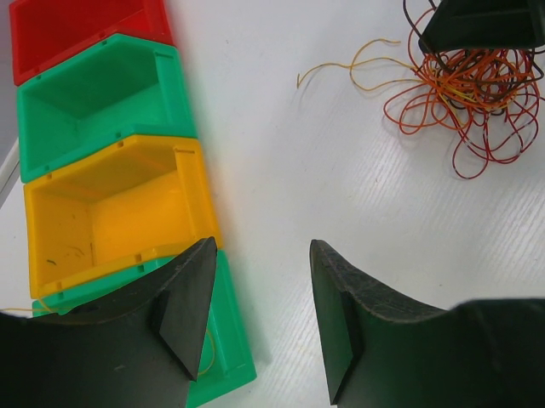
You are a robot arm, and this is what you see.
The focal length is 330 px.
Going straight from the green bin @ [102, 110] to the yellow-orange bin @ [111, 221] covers 14.9 cm.
